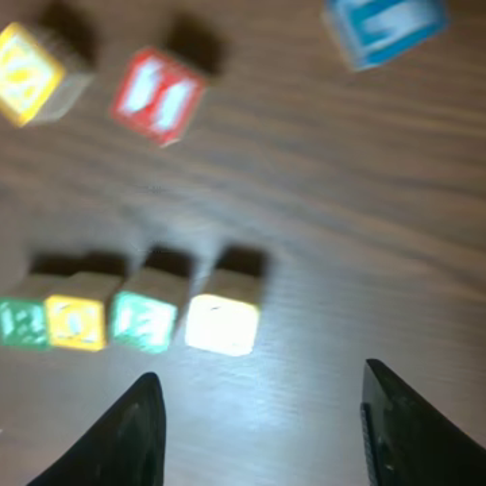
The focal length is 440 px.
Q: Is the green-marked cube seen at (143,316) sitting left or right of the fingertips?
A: That's left.
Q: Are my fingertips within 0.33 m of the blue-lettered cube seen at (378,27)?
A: yes
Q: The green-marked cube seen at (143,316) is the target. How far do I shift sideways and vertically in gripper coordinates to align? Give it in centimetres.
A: The in-plane displacement from the gripper axis to the green-marked cube seen at (143,316) amounts to 5.4 cm left and 5.5 cm down.
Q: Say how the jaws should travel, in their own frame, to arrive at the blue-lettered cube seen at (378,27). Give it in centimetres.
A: The gripper should go 4.7 cm right, 7.6 cm up and 10.8 cm forward.
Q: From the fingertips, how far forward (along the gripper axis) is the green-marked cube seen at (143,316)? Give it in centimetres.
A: About 11.2 cm.
